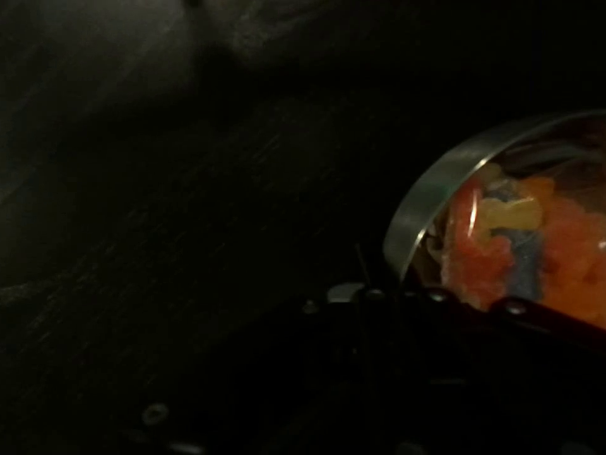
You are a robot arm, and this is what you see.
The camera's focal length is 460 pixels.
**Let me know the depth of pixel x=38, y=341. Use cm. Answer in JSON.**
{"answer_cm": 19.9}

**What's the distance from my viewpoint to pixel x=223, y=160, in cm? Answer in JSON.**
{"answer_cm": 20.6}

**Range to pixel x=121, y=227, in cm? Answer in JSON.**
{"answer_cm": 20.0}

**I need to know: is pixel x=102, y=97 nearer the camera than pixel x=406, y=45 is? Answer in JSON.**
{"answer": true}

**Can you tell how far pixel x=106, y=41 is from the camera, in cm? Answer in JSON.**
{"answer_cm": 18.5}

